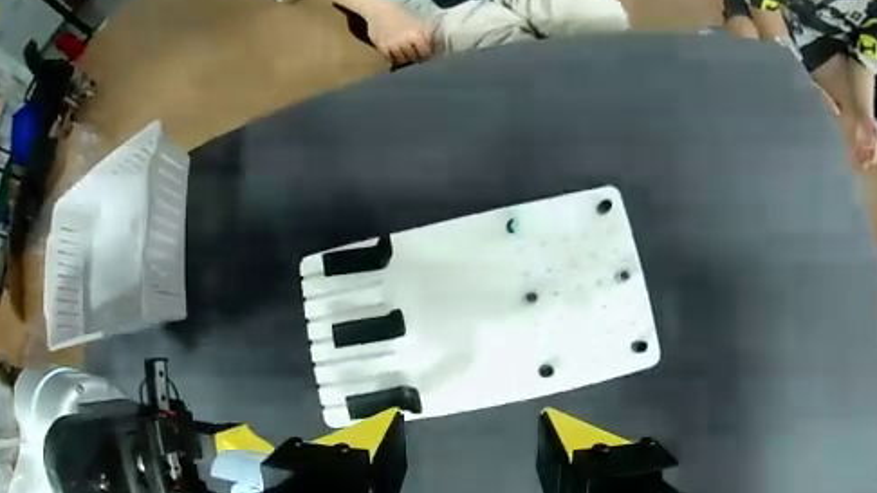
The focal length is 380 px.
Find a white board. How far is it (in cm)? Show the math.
Pixel: (524, 300)
Endpoints: (456, 220), (497, 405)
Span in the image = √((497 - 456)² + (405 - 220)²) = 189 px
True span ≈ 15.9 cm
Depth = focal length · true span / span in the image = 380 · 15.9 / 189 = 32.0 cm
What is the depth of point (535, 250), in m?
0.317
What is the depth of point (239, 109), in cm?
124.2
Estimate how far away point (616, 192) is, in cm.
31.9
